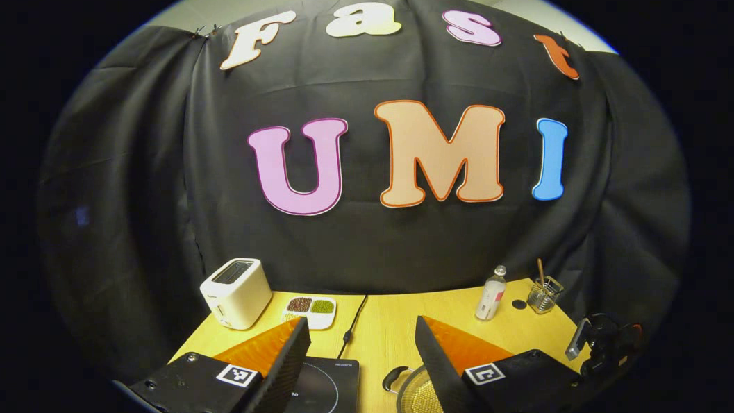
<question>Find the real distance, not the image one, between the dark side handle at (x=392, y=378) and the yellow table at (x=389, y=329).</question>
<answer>~23 cm</answer>
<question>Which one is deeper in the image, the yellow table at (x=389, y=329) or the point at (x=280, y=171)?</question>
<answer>the point at (x=280, y=171)</answer>
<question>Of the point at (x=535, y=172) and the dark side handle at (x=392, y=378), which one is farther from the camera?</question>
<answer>the point at (x=535, y=172)</answer>
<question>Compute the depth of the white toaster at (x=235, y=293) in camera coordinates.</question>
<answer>~46 cm</answer>
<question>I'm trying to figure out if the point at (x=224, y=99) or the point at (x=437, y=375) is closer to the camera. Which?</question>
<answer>the point at (x=437, y=375)</answer>
